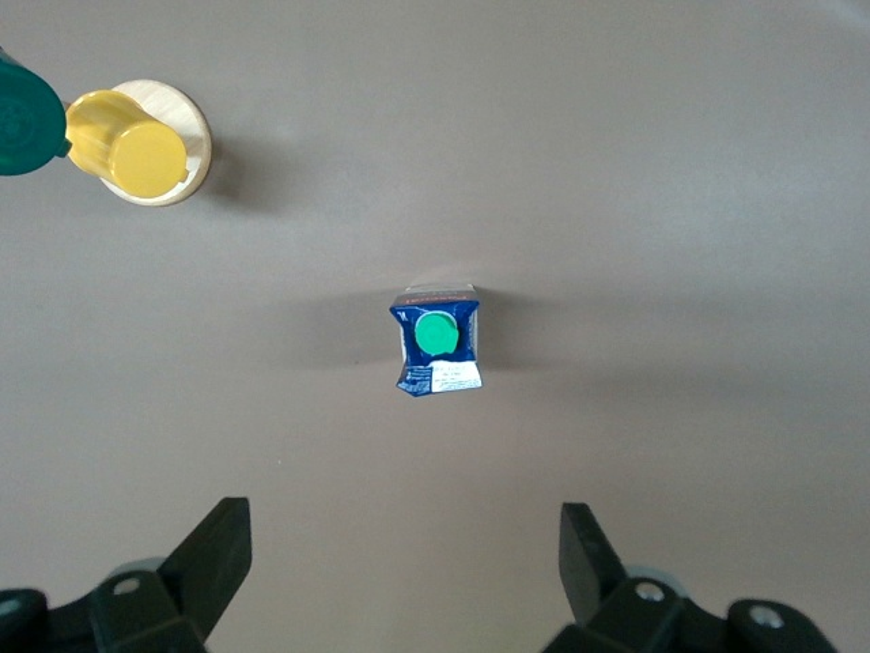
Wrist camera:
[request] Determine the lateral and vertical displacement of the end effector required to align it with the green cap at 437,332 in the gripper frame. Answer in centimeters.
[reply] right by 0.8 centimeters; up by 4.1 centimeters
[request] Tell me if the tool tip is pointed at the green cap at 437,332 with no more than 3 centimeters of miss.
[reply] no
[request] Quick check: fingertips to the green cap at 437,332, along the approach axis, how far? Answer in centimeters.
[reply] 24.3 centimeters
